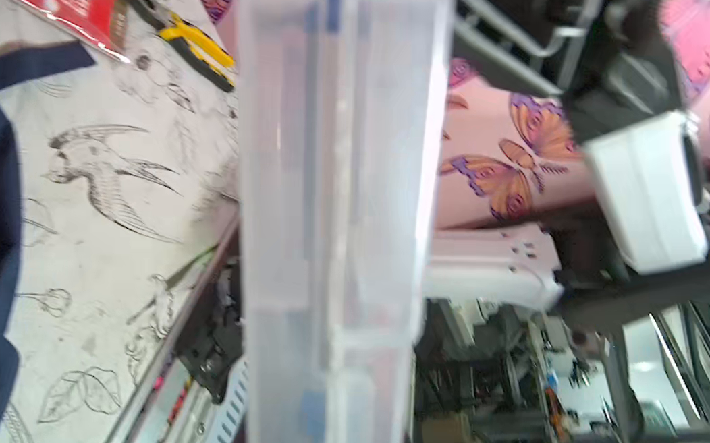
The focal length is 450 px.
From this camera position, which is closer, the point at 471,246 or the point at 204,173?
the point at 471,246

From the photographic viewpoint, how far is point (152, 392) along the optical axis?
0.394 m

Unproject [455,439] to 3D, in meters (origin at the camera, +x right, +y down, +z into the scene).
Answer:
(0.568, 1.167, 2.872)

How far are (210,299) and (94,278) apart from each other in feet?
0.424

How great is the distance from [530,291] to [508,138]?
32.4 cm

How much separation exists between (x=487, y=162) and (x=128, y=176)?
20.64 inches

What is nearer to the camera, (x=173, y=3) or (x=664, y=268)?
(x=664, y=268)

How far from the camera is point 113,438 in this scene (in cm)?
35.5

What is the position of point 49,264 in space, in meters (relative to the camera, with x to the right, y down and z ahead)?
(-0.228, 0.029, 0.327)

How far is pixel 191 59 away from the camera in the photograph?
0.516m

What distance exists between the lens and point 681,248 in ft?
1.174

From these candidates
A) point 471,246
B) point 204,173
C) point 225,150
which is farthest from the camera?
point 225,150

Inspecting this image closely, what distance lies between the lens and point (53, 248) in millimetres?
332

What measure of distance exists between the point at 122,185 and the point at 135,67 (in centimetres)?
12.6

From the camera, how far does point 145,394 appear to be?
1.274ft

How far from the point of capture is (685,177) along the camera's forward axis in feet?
0.995

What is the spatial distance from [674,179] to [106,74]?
0.462 m

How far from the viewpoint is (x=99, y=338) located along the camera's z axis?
0.357 m

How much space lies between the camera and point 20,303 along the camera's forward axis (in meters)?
0.304

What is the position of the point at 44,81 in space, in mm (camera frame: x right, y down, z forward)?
(-257, -107, 345)

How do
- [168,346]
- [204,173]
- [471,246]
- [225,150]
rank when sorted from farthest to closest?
1. [225,150]
2. [204,173]
3. [471,246]
4. [168,346]

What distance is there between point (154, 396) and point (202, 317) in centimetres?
7.9

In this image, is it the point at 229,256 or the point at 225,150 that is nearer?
the point at 229,256
